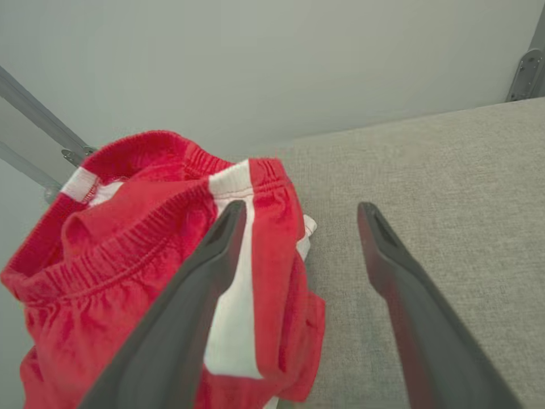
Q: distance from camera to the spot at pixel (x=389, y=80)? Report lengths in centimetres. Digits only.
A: 50.4
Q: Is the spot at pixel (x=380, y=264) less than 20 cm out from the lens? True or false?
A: true
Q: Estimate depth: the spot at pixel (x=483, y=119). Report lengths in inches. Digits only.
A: 9.9
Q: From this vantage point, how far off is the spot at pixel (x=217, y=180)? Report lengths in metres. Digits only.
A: 0.133
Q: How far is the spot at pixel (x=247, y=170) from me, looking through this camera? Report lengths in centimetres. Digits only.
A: 13.4
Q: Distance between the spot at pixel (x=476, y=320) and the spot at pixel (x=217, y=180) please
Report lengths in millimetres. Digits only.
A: 169
